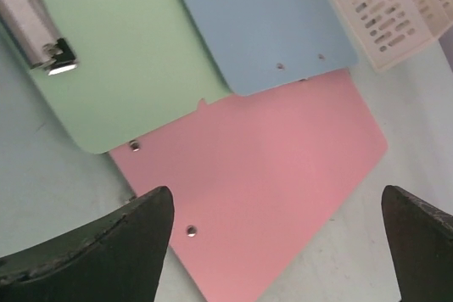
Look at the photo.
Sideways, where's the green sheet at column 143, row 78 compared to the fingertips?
Left 10.4 cm
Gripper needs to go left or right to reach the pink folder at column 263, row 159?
Left
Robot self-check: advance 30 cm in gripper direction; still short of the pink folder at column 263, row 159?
No
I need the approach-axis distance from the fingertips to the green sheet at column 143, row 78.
14.4 cm
